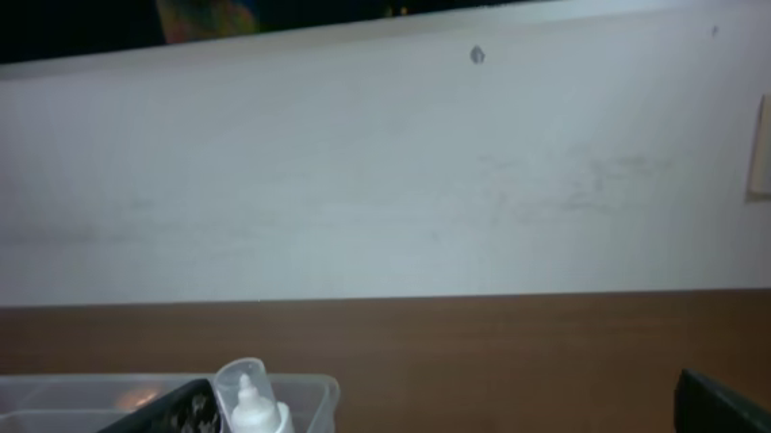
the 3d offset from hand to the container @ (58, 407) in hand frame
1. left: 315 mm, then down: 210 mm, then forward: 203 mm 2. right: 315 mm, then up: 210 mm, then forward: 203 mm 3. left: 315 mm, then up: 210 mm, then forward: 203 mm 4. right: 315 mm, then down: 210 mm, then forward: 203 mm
1
